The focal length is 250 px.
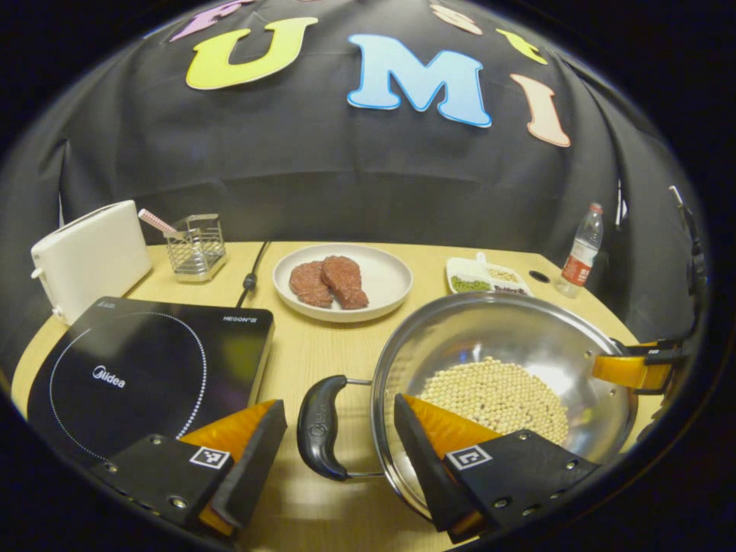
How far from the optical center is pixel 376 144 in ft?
1.56

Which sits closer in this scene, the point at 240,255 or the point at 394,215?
the point at 240,255

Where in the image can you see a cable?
(253,275)

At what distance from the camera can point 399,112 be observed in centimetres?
43.8

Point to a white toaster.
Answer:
(88,261)

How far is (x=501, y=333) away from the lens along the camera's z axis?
0.26 m

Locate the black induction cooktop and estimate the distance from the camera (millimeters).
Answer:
[149, 376], 124 millimeters

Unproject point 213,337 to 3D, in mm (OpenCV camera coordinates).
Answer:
(-138, 64, 183)

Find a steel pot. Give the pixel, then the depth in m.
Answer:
(525, 337), 0.247 m

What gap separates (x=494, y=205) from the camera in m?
0.57

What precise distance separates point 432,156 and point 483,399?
21.61 inches

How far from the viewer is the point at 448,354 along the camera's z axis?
0.792 feet

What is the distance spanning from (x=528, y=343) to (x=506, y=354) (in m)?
0.03

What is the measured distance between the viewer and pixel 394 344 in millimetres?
183

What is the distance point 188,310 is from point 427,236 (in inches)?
21.45

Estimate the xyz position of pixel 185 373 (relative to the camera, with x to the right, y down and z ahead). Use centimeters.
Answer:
(-14.5, 9.0, 14.1)

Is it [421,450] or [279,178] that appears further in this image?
[279,178]

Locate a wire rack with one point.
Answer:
(195, 245)

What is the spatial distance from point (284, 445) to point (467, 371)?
201mm

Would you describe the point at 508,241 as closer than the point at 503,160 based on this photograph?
No

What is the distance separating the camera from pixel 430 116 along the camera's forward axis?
0.45 meters

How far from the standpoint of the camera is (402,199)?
1.806ft
